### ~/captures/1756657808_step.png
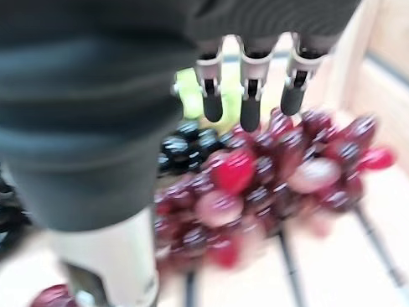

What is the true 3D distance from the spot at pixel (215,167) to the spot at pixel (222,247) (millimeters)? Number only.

64

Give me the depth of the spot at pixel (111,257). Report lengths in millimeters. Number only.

69

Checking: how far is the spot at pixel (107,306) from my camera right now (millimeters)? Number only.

75

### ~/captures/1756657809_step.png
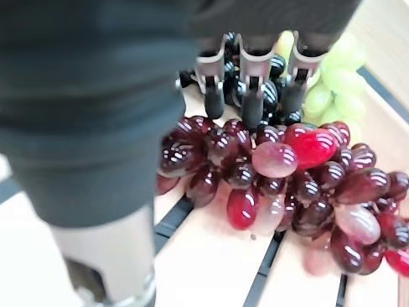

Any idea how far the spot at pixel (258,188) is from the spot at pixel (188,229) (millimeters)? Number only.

56

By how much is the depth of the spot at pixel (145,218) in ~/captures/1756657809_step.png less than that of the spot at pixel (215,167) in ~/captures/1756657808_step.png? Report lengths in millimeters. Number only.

137

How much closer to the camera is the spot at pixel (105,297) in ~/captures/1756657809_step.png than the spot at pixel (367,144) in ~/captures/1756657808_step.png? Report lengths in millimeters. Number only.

162

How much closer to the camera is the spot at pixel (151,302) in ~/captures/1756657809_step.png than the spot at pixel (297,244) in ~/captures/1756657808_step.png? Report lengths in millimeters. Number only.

142

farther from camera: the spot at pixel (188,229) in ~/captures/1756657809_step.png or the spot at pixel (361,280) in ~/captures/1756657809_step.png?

spot at pixel (361,280) in ~/captures/1756657809_step.png

